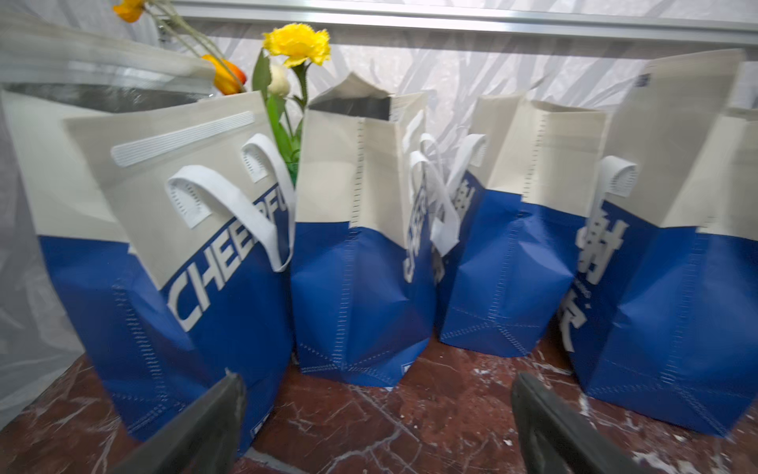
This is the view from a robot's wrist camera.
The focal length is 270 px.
Gripper-to-white strap near column 198, row 175 alignment offset, please. (Unit: meters) Digits only. Positive means right and down.

-0.118, -0.042

How far forward must the end effector still travel before its fingertips come level with the white strap near column 198, row 175 (meters)? Digits only.

0.112

